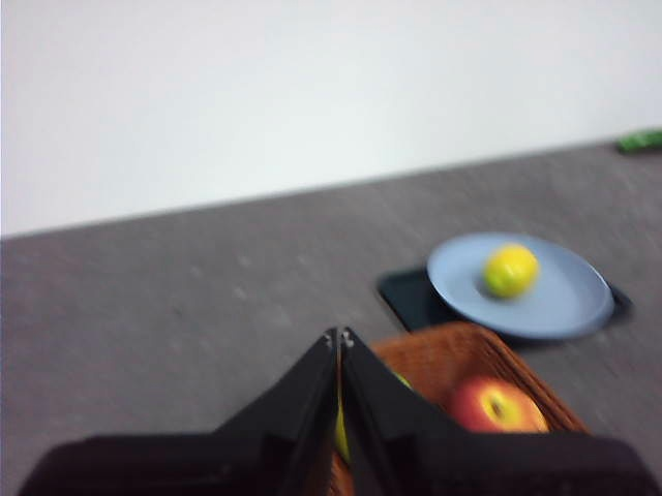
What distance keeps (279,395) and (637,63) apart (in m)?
1.149

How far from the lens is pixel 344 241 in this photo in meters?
0.697

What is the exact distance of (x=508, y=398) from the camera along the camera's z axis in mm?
349

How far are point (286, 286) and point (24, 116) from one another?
436 millimetres

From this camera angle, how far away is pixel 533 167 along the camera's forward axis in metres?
0.911

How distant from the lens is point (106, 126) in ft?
2.267

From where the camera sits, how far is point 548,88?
92.0cm

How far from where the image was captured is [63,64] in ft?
2.086

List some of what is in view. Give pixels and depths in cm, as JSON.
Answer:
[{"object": "lemon", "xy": [511, 269], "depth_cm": 54.2}, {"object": "basket", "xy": [434, 355], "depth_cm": 43.3}]

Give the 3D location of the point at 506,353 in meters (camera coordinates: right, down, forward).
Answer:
(0.146, 0.092, 0.412)

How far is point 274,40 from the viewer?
0.711m

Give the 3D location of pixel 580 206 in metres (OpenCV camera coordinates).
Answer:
(0.399, -0.070, 0.779)

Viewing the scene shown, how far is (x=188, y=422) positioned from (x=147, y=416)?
0.131 feet

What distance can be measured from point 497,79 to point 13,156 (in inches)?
31.55

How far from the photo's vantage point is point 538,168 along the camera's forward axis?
2.989 ft

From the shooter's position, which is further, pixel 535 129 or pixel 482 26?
pixel 535 129

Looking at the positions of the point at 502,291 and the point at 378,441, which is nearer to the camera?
the point at 378,441

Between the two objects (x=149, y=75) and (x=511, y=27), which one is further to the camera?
(x=511, y=27)
